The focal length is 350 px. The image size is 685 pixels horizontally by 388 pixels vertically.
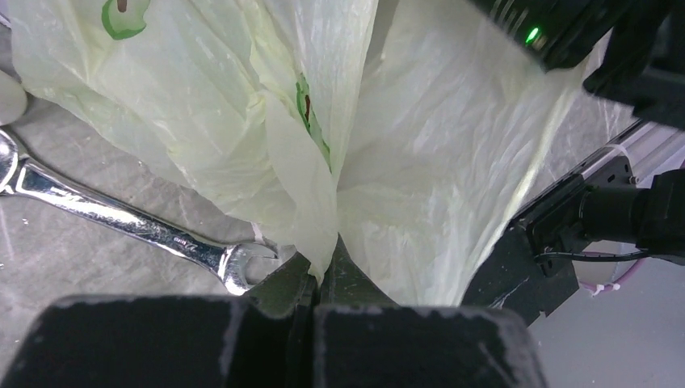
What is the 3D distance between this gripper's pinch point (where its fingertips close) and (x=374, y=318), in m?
0.12

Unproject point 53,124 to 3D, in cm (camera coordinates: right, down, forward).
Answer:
(-18.9, -4.7, 22.6)

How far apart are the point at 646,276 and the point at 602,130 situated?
0.22 meters

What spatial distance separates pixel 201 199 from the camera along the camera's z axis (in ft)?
0.86

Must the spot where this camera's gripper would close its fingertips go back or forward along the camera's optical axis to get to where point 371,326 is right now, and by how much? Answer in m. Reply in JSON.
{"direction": "back", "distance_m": 0.117}

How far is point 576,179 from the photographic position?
41.8 cm

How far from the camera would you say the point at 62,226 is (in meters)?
0.23

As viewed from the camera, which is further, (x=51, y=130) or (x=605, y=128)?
(x=605, y=128)

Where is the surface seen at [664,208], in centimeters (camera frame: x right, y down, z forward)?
(30.7, 1.1, 32.8)

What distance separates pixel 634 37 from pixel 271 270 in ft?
0.85

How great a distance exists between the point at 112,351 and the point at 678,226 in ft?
1.41

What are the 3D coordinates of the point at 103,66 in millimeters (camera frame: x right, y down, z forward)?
(-163, -89, 237)

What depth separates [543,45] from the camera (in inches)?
5.94

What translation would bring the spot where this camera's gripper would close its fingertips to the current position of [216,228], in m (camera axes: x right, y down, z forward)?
(-0.090, 0.007, 0.118)

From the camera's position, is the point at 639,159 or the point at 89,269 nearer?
the point at 89,269

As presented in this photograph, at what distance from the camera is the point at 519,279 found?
0.39m

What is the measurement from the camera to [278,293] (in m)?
0.08

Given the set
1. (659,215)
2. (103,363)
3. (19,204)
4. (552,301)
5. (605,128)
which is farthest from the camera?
(605,128)

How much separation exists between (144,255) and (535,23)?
0.27 m

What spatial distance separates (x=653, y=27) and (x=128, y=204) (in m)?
0.30

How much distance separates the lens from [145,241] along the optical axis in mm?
247

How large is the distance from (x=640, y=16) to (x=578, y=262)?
0.37 meters

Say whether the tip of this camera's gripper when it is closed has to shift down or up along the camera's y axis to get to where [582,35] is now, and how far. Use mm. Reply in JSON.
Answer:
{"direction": "up", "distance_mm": 85}

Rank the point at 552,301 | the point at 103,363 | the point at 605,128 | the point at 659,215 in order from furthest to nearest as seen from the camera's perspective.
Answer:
the point at 605,128 → the point at 552,301 → the point at 659,215 → the point at 103,363

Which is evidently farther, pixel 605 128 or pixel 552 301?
pixel 605 128

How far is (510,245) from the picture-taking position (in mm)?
386

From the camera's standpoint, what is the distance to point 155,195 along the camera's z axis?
0.820ft
